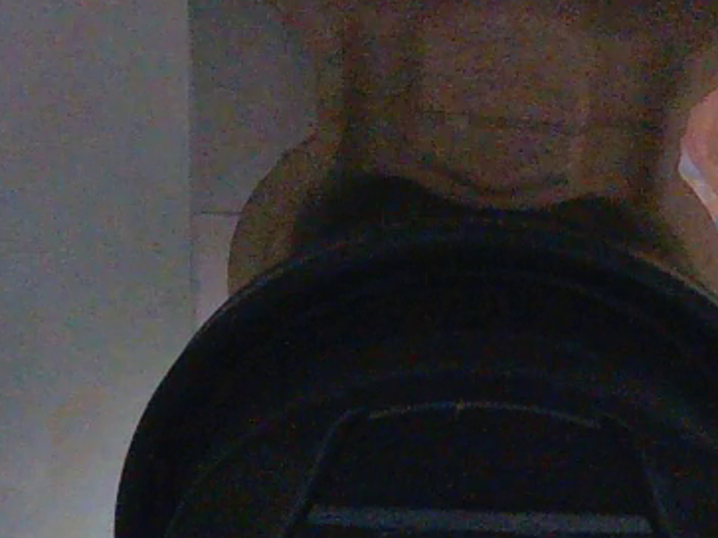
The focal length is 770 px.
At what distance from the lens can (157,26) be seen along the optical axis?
0.592 feet

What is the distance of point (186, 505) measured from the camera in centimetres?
7.6

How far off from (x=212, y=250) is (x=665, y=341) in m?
0.138

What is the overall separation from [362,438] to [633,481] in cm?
2.6

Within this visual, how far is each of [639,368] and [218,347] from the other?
4.6cm

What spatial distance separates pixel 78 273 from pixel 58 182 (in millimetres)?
23

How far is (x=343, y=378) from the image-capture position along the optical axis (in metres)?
0.072

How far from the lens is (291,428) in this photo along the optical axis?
7.2cm

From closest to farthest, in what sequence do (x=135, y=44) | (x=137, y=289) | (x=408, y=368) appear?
(x=408, y=368), (x=135, y=44), (x=137, y=289)

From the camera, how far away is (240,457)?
7.3 centimetres

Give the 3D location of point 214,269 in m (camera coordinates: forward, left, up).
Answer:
(0.201, 0.036, -0.001)

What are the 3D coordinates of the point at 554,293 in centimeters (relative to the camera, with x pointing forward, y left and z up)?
(8.2, -2.1, -0.3)

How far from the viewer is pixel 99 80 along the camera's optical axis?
18.4 centimetres

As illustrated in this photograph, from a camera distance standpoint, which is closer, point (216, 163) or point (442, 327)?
point (442, 327)

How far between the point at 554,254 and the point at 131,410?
0.527ft

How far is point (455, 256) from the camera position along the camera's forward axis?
0.082m

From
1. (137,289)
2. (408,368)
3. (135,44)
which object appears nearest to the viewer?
(408,368)

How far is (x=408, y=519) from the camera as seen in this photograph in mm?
72

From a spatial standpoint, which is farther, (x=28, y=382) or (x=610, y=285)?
(x=28, y=382)

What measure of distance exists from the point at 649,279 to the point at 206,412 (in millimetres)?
52

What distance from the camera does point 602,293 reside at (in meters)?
0.081

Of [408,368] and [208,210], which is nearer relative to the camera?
[408,368]

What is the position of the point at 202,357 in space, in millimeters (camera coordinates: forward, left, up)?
(90, 17, -10)
